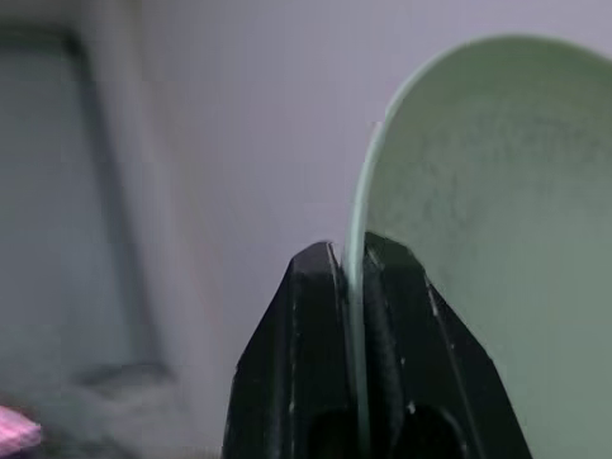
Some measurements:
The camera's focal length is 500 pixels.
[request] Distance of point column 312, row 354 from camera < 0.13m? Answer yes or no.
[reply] yes
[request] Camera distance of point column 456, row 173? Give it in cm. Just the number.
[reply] 12.8
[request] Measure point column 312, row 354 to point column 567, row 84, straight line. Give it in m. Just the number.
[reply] 0.134
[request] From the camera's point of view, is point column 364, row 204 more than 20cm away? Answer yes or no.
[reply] no
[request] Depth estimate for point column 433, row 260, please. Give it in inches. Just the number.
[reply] 4.7
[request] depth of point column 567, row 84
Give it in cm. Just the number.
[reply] 15.3
